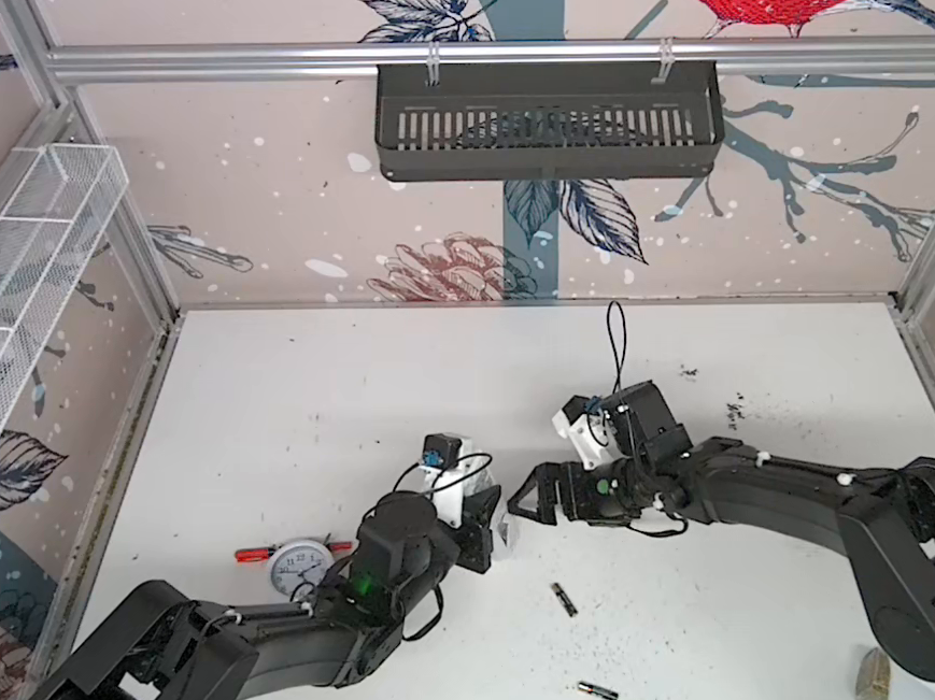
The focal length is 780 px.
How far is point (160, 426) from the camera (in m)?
1.123
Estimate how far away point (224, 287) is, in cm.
128.2
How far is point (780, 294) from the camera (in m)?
1.285
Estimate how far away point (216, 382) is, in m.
1.165
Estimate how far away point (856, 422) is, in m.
1.091
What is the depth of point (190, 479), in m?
1.056
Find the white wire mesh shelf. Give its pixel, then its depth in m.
(17, 283), 0.844 m
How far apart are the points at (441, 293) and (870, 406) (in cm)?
67.2
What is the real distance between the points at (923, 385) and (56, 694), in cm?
112.4
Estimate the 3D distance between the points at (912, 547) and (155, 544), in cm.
85.4
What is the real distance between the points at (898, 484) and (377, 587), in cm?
43.6
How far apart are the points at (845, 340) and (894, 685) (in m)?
0.716
